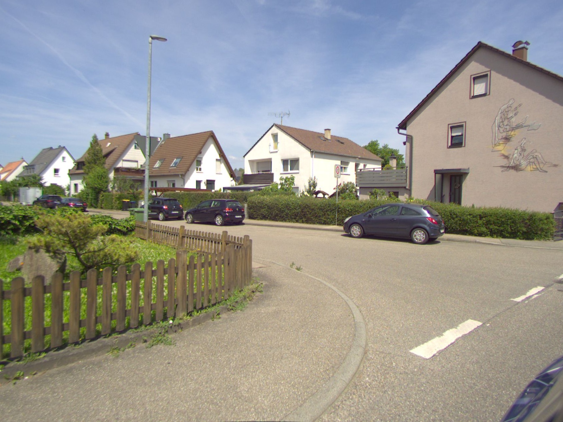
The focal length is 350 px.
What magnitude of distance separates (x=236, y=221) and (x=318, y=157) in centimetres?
1432

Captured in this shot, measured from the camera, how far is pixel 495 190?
1864 centimetres

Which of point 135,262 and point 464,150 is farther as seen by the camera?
point 464,150

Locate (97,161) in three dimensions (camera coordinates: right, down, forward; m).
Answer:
(-20.75, -5.32, 38.25)

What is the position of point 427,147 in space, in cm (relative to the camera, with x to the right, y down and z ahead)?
(873, -366, 2152)

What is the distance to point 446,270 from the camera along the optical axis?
810 centimetres

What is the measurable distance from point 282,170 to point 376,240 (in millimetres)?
21433

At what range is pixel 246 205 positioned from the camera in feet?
75.5

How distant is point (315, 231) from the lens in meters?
16.7

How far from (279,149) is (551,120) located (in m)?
21.5

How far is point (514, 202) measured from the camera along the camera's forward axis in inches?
707

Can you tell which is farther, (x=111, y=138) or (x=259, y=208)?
(x=111, y=138)

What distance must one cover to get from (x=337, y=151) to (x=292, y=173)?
5.03 m

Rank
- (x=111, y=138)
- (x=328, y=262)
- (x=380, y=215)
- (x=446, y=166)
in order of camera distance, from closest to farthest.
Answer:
(x=328, y=262), (x=380, y=215), (x=446, y=166), (x=111, y=138)

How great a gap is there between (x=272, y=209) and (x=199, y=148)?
21889 mm

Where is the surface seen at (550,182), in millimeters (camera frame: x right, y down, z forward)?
(12422, -1275, 16840)

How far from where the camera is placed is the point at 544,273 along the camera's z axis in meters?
8.07

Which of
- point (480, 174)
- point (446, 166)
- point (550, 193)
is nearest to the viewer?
point (550, 193)

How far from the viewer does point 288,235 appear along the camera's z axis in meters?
14.8

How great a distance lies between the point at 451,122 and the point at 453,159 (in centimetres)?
199

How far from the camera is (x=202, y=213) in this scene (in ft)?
66.7

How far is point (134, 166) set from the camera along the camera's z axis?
4481cm

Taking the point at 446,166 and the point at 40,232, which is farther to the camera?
the point at 446,166
